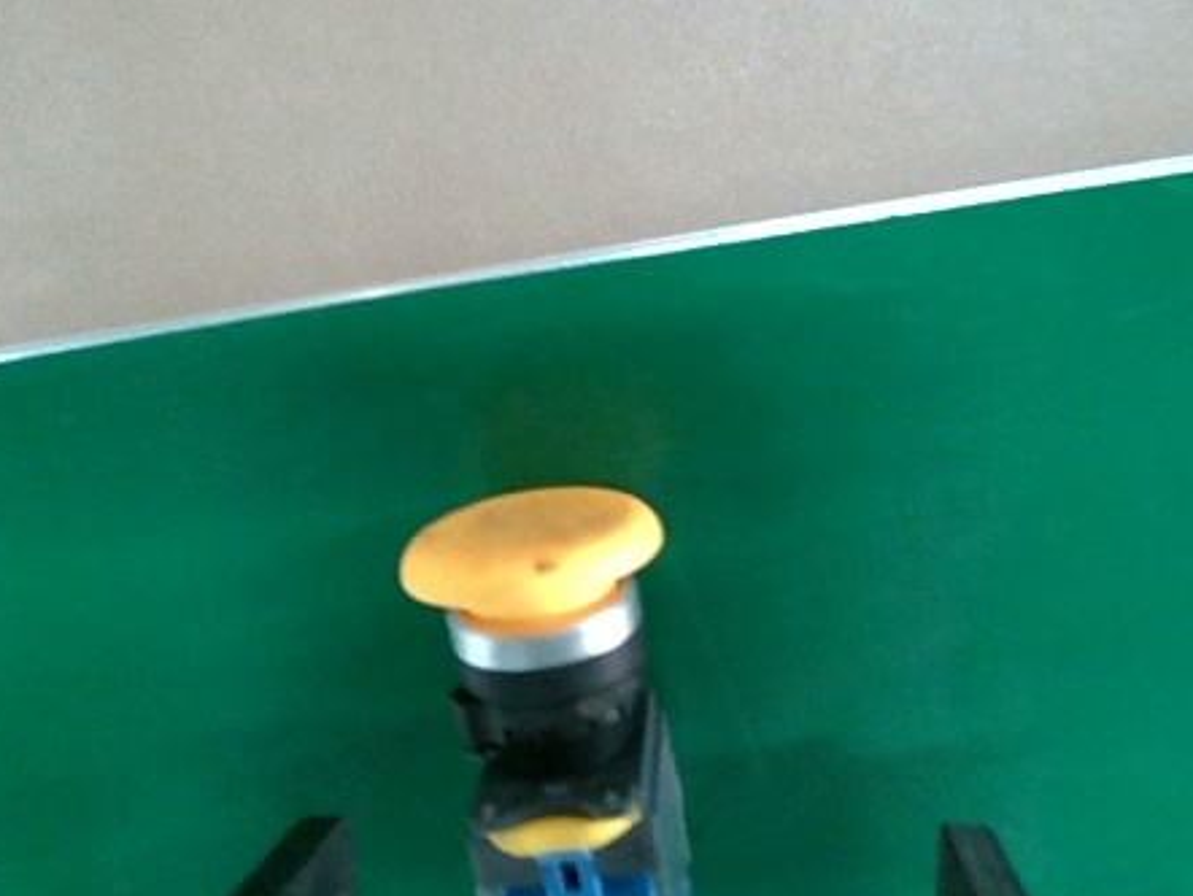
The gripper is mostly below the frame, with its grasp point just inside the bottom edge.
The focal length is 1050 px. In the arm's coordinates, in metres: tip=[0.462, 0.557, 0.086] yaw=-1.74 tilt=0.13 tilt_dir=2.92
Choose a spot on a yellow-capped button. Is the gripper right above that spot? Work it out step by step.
Yellow-capped button: pixel (554, 716)
Going straight down, the gripper lands at: (656, 856)
Gap right in the picture ≈ -0.014 m
Gap up in the picture ≈ 0.027 m
Picture right, in the arm's axes = (cos(yaw), sin(yaw)) = (cos(-1.74), sin(-1.74)) = (-0.168, -0.986)
Picture up, in the arm's axes = (-sin(yaw), cos(yaw)) = (0.986, -0.168)
Move = gap right * picture right + gap up * picture up = -0.014 * (-0.168, -0.986) + 0.027 * (0.986, -0.168) = (0.029, 0.009) m
New position = tip + move = (0.462, 0.557) + (0.029, 0.009) = (0.491, 0.566) m
Length of the move = sqrt(0.029^2 + 0.009^2) = 0.030 m
Lined up (within 0.02 m)? 0.030 >= 0.02, so no
